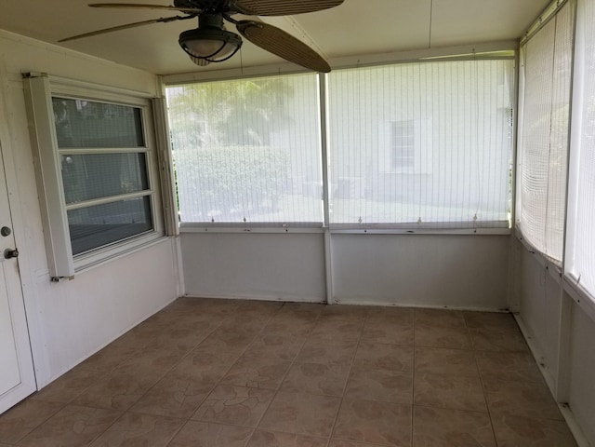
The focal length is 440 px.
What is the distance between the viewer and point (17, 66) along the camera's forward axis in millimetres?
2764

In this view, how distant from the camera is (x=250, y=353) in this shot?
10.7ft

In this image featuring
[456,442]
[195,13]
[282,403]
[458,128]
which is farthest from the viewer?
[458,128]

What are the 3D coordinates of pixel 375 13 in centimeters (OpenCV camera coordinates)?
(47, -128, 269)

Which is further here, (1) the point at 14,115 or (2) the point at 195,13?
(1) the point at 14,115

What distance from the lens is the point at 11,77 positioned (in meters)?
2.73

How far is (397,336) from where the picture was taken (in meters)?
3.43

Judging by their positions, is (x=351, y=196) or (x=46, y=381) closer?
(x=46, y=381)

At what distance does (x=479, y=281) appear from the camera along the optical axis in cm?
385

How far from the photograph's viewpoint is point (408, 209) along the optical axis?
12.8 ft

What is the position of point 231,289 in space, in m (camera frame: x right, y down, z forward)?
(-0.67, 0.67, 4.49)

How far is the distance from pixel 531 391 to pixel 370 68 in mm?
2704

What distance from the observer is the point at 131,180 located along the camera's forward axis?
393 centimetres

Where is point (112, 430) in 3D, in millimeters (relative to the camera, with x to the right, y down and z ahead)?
(-1020, 1137, 2422)

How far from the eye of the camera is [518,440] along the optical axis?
219 centimetres

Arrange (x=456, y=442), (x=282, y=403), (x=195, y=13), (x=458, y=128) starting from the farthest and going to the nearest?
(x=458, y=128)
(x=282, y=403)
(x=456, y=442)
(x=195, y=13)

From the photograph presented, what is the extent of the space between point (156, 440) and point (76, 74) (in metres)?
2.56

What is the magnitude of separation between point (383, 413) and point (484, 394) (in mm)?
636

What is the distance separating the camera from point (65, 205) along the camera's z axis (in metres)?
3.02

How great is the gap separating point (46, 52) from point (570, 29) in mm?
3175

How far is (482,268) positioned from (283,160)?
2007 millimetres

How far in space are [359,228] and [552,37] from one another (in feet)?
6.78

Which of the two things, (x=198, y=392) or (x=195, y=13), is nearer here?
(x=195, y=13)
